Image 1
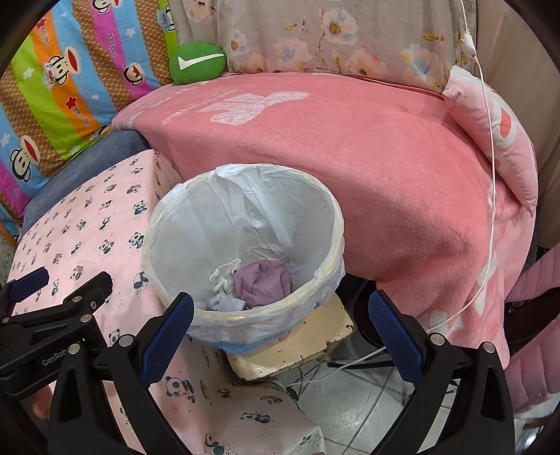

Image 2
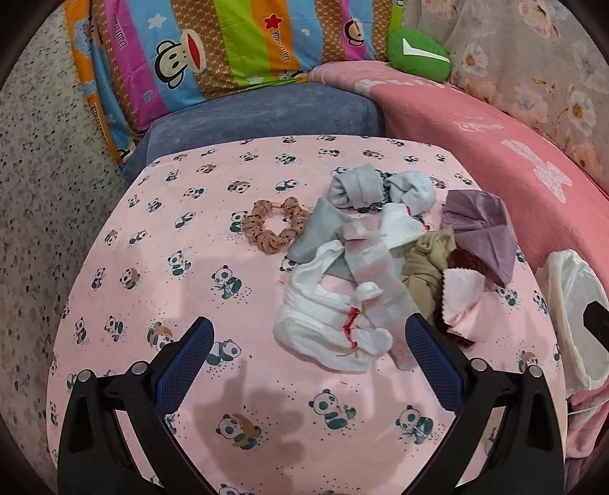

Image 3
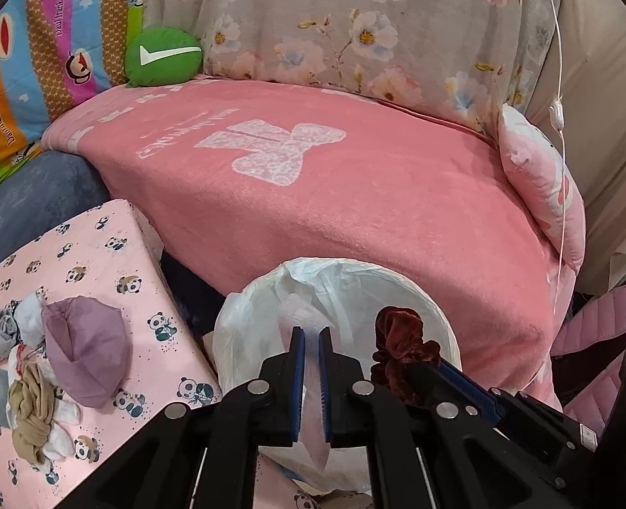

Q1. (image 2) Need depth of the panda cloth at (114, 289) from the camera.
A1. roughly 8.3 in

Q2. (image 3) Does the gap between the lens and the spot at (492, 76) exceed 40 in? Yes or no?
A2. no

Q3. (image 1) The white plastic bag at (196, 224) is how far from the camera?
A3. roughly 13.2 in

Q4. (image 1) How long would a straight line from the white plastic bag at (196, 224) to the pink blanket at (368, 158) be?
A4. roughly 11.1 in

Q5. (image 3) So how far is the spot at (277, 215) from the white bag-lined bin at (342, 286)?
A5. roughly 4.9 in

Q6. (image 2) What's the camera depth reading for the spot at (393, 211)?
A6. roughly 9.1 in

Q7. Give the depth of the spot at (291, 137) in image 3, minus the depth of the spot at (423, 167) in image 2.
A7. 5.5 in

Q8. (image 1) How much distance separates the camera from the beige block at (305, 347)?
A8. roughly 15.0 in

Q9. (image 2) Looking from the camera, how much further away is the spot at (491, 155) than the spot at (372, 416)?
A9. roughly 8.4 in

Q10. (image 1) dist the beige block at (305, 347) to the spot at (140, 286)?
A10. roughly 12.3 in

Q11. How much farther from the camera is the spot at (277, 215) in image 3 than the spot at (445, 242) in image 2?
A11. 6.2 in

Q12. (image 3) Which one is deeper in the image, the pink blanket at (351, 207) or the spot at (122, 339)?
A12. the pink blanket at (351, 207)

